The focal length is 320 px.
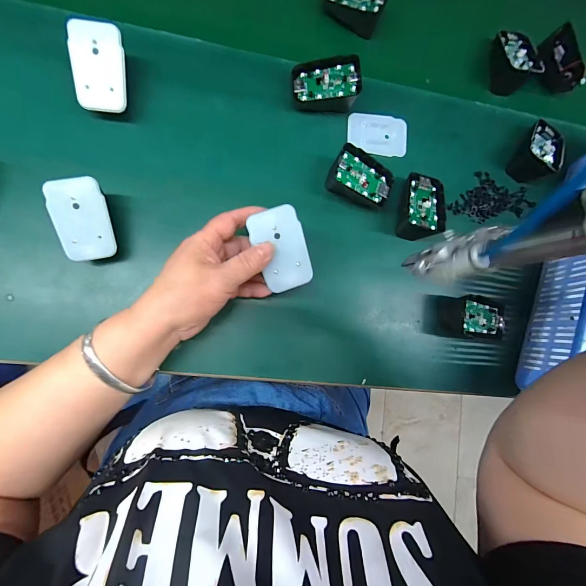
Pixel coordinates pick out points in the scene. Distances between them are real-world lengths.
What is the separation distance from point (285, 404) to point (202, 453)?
136 millimetres

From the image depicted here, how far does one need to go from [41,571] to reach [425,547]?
8.16 inches

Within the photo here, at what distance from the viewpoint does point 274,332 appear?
13.74 inches

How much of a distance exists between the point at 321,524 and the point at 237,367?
0.561 feet

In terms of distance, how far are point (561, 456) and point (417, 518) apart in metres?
0.096

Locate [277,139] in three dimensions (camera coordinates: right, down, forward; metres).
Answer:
(-0.018, -0.173, 0.356)

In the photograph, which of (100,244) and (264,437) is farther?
(100,244)

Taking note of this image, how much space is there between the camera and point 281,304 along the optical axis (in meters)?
0.350

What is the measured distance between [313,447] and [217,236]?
18.5 centimetres

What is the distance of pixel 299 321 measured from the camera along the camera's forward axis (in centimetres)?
35.1

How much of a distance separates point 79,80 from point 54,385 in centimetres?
26.7

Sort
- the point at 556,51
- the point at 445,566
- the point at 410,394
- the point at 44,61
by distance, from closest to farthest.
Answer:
the point at 445,566, the point at 44,61, the point at 556,51, the point at 410,394

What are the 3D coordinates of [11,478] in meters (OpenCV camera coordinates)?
(-0.196, 0.129, 0.220)

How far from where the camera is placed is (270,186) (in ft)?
1.179

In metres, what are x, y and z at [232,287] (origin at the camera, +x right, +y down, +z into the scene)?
(-0.047, -0.004, 0.247)

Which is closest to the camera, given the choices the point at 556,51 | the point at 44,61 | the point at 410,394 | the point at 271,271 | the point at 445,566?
the point at 445,566

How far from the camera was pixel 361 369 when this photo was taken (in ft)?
1.139

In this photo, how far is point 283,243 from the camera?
0.273 meters

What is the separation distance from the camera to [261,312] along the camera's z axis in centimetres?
34.7

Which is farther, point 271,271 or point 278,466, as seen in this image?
point 271,271

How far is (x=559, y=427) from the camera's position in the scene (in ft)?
0.635

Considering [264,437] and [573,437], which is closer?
[573,437]

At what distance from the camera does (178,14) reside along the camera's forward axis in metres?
0.969
